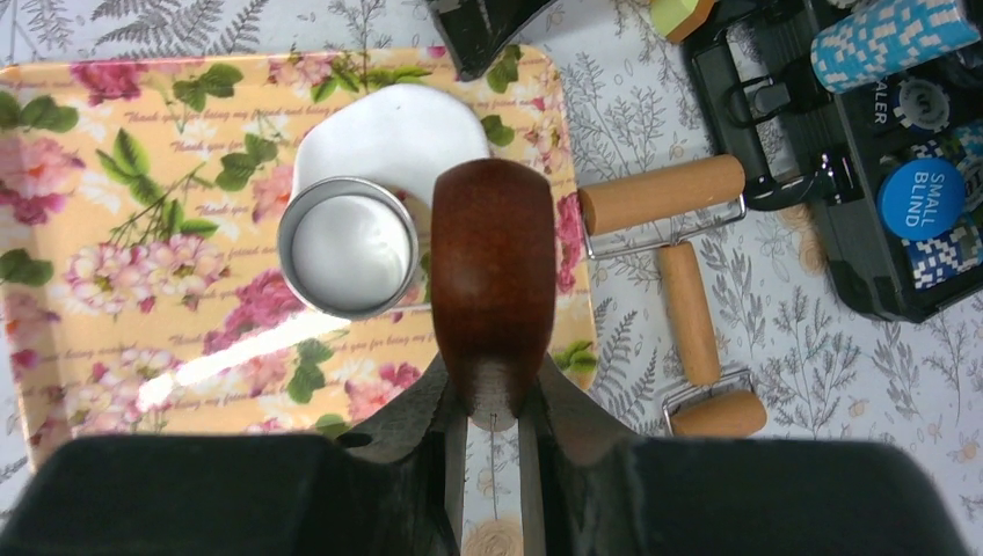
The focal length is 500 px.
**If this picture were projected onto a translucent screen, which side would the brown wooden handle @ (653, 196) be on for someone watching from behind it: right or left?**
Left.

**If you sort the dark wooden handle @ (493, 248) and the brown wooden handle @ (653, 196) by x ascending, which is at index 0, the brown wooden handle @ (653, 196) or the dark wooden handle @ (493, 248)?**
The dark wooden handle.

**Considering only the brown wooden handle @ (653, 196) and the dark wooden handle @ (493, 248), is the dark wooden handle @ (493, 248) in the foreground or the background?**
The foreground.

